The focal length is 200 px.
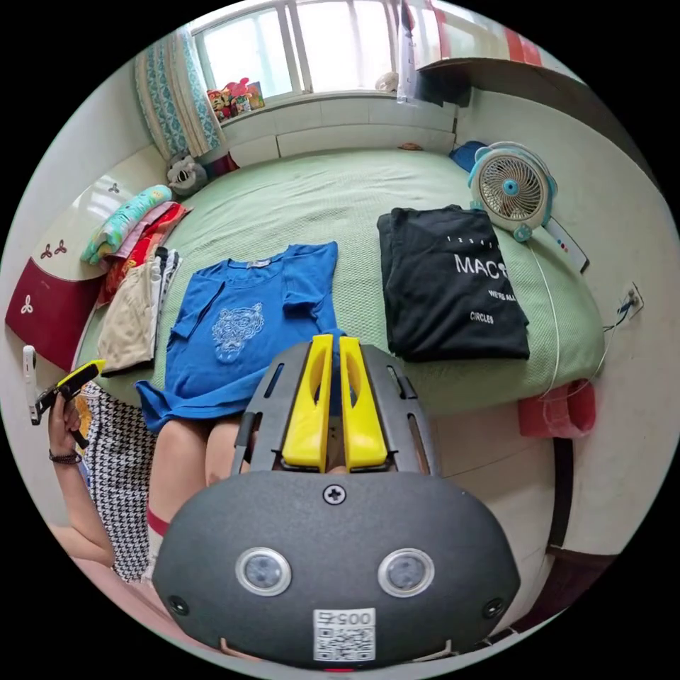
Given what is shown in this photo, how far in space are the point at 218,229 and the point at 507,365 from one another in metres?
1.006

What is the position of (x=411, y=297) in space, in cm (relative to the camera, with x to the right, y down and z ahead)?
(11.8, -8.0, 31.3)

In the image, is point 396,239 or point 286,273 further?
point 286,273

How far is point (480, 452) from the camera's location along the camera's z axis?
663mm

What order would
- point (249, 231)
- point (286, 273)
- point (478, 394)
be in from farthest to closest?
point (249, 231), point (286, 273), point (478, 394)

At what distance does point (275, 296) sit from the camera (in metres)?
0.415

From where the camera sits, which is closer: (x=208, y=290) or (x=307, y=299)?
(x=307, y=299)

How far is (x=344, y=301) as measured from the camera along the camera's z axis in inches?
15.80

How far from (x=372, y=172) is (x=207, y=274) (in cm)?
87.8

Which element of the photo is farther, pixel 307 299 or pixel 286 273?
pixel 286 273

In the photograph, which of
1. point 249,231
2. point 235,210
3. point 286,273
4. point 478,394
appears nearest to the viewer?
point 478,394

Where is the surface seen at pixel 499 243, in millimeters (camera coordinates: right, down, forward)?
(482, -311, 440)

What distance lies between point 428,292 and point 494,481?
2.998ft

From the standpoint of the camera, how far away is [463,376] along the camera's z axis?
327mm

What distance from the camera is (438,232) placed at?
14.15 inches

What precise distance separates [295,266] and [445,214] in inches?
15.48

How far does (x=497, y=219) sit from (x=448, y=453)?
2.981 feet

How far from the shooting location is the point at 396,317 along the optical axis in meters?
0.305

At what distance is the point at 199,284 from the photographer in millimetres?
454

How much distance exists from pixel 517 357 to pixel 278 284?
0.527 m

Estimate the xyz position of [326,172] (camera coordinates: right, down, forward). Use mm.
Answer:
(-76, -901, 798)

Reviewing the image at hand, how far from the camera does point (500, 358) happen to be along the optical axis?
0.967 ft

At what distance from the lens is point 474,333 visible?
28.1cm
